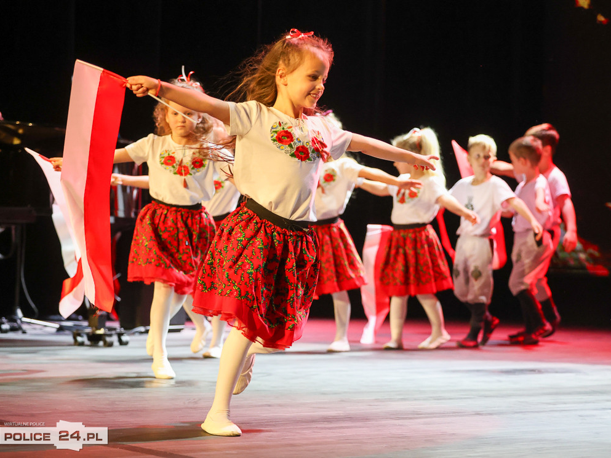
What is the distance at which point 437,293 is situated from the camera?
14.9 meters

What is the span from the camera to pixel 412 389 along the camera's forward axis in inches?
243

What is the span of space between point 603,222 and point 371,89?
2.53m

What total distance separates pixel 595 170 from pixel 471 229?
2671 millimetres

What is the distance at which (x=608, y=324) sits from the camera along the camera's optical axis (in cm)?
1332

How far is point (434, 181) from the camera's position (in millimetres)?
9553

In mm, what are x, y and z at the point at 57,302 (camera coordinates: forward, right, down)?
(12191, -2005, 597)

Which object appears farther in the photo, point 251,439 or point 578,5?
point 578,5

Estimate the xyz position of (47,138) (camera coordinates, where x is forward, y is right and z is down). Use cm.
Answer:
(946, -162, -57)

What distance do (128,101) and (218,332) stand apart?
4.66 meters

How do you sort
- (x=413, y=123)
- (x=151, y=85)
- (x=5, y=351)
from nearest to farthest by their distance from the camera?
1. (x=151, y=85)
2. (x=5, y=351)
3. (x=413, y=123)

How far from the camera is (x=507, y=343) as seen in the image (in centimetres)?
1054

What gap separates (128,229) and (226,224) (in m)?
5.98

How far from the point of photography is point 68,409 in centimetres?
491

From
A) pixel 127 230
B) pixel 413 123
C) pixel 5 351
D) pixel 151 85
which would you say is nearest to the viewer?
pixel 151 85

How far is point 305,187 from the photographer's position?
4629 mm

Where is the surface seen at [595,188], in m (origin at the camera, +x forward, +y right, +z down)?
(12.39, 2.39, -0.33)

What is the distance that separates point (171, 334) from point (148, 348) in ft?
15.1

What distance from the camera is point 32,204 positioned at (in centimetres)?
948

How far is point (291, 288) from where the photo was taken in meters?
4.55

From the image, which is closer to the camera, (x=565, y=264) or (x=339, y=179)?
(x=339, y=179)

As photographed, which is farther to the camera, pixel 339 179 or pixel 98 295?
pixel 339 179

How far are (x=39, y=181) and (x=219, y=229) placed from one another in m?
5.06
